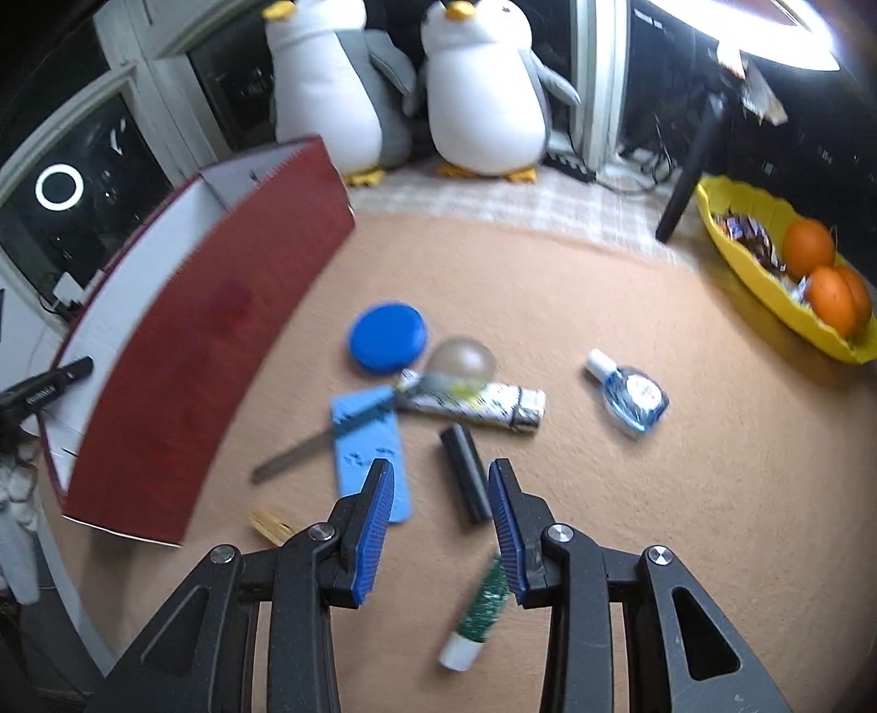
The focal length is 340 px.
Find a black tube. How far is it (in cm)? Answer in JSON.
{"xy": [466, 474], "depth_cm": 16.0}
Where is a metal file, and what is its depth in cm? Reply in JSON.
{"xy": [296, 452], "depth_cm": 18.7}
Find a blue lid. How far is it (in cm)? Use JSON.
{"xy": [387, 338], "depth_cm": 20.7}
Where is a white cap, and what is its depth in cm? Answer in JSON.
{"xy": [461, 652], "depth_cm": 11.8}
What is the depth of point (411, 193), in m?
0.310
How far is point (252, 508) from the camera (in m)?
0.176
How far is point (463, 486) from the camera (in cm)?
15.9
